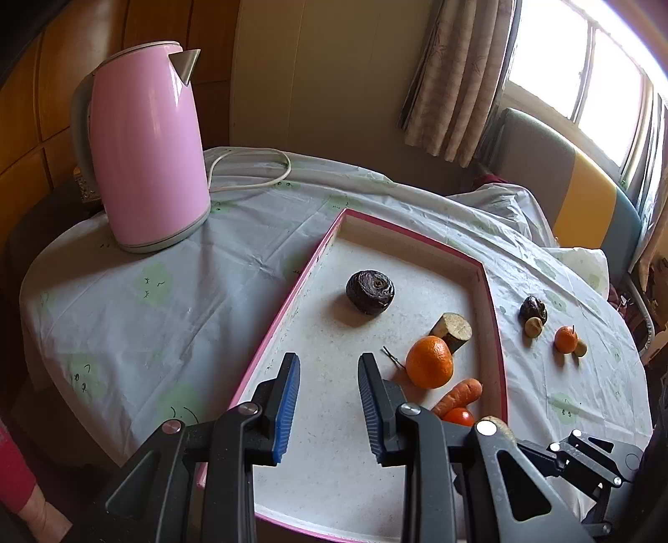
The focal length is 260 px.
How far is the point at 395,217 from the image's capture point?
1.177 feet

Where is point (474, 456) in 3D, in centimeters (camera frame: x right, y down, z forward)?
(4.3, 4.9, 5.6)

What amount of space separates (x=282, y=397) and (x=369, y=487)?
0.11 meters

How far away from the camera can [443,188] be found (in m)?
1.15

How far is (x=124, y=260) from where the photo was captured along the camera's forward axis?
0.764ft

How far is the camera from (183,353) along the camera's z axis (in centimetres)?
17.4

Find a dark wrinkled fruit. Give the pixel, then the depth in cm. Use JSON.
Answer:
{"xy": [370, 291], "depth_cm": 21.4}

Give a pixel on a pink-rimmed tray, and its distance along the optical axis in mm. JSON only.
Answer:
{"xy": [320, 348], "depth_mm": 195}

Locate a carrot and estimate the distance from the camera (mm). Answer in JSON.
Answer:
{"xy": [457, 396], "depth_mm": 167}

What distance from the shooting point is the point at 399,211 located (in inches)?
14.69

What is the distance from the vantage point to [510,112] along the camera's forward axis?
68.1cm

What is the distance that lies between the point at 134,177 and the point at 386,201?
14.10 inches

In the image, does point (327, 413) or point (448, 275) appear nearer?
point (327, 413)

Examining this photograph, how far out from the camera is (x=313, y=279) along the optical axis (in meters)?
0.24

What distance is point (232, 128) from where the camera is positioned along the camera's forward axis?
52.42 inches

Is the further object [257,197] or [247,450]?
[257,197]

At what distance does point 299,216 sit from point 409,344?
0.693 feet

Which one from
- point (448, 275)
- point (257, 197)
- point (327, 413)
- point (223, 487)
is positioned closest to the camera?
point (223, 487)

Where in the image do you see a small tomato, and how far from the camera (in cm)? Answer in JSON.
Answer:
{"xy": [459, 417], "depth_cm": 14.8}

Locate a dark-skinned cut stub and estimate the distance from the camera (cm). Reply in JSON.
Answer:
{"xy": [451, 331], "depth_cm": 19.8}

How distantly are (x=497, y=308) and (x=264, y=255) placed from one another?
11.28 inches

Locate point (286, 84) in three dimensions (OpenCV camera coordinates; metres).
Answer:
(-0.229, -1.134, 1.051)

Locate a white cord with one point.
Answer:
(254, 171)
